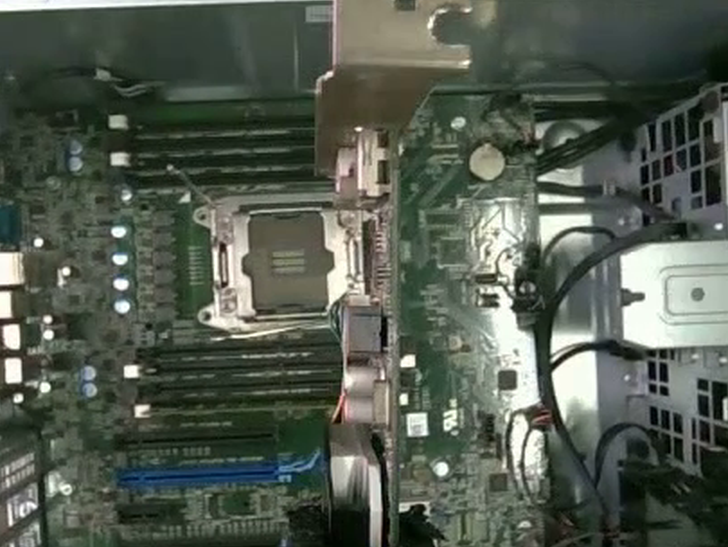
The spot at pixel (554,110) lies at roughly 16.3 inches from the camera.
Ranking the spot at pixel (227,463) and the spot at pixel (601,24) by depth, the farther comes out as the spot at pixel (227,463).
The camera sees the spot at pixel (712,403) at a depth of 13.8 inches.
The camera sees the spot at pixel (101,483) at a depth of 15.0 inches.
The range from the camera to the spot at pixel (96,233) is 15.2 inches.
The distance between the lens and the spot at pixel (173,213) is 15.4 inches.
